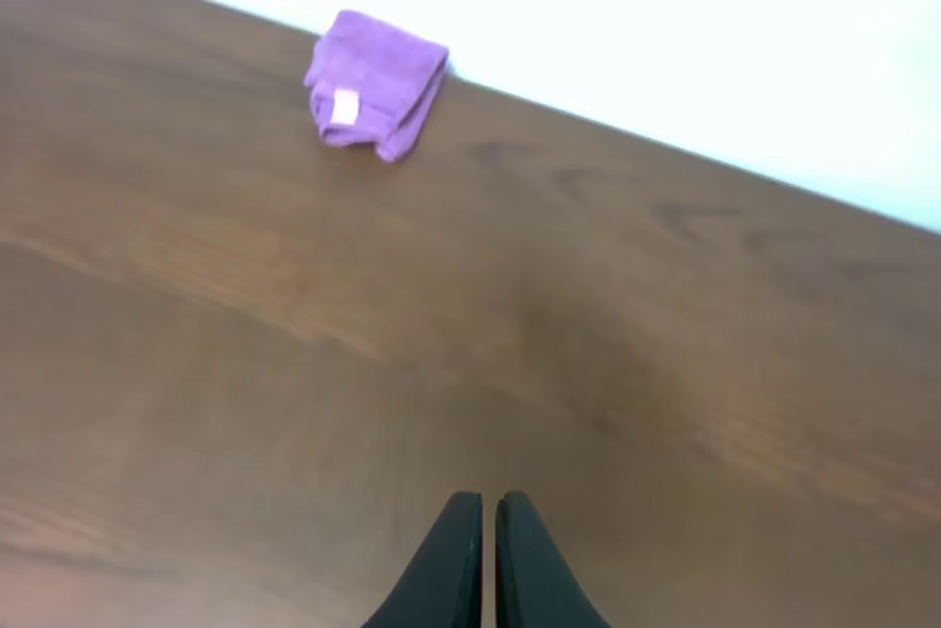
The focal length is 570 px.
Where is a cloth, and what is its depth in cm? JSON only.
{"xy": [377, 71], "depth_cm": 54.5}
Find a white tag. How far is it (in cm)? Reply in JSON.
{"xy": [346, 97], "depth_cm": 51.6}
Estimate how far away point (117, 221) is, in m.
0.469
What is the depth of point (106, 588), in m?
0.344
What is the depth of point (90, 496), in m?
0.367
